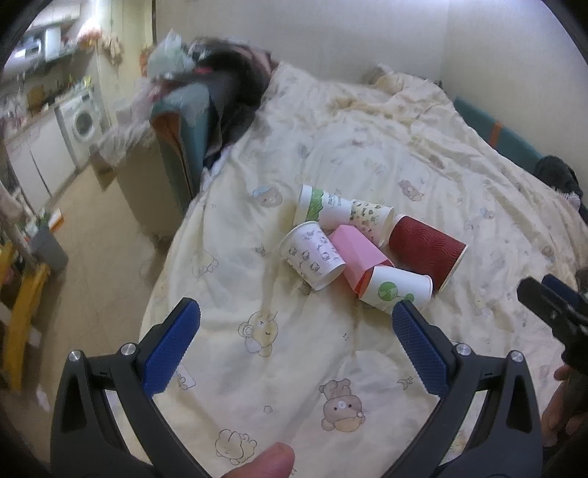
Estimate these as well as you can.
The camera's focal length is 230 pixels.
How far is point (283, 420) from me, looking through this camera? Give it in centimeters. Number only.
18.4
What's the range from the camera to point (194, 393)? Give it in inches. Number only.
6.5
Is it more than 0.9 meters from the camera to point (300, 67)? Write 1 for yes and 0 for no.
1
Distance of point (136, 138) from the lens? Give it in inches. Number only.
19.7
